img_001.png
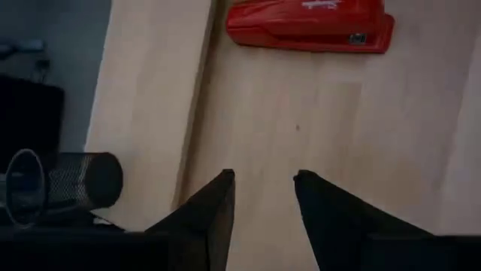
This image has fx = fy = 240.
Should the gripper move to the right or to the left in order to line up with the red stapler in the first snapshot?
right
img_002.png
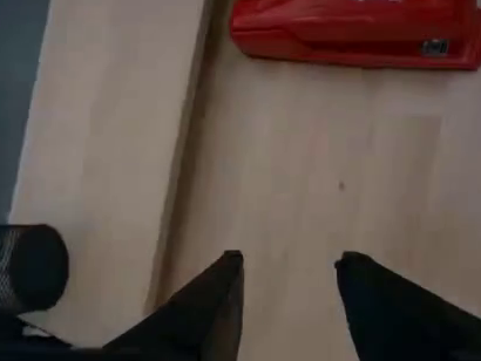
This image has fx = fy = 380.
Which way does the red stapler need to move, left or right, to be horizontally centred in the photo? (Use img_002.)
left
